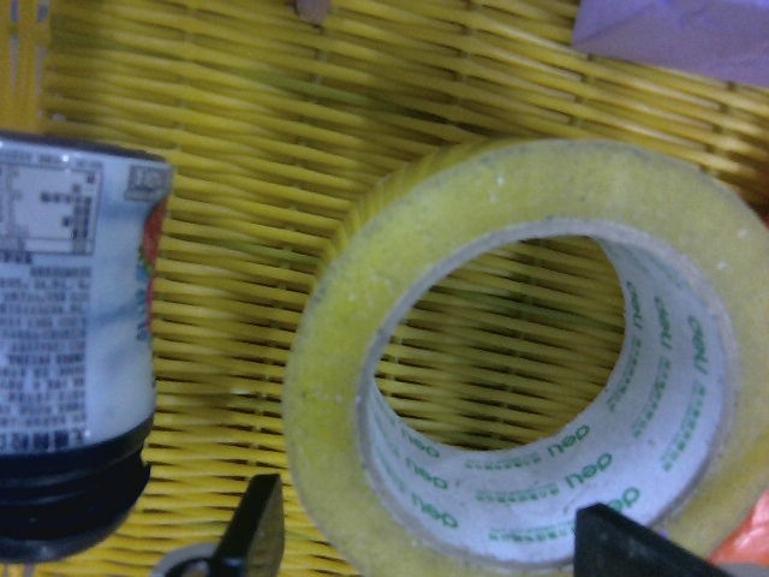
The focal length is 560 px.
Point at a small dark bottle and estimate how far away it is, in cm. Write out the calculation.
Location: (72, 362)
Edge pixels: (85, 143), (85, 549)
Size in pixels = 549 − 143 = 406 px
Real size ≈ 8.9 cm
Depth = focal length × real size / size in pixels = 560 × 8.9 / 406 = 12.3 cm
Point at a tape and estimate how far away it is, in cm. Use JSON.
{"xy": [481, 362], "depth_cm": 17.1}
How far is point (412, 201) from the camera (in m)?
0.10
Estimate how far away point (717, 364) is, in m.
0.12
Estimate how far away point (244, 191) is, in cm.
15.4
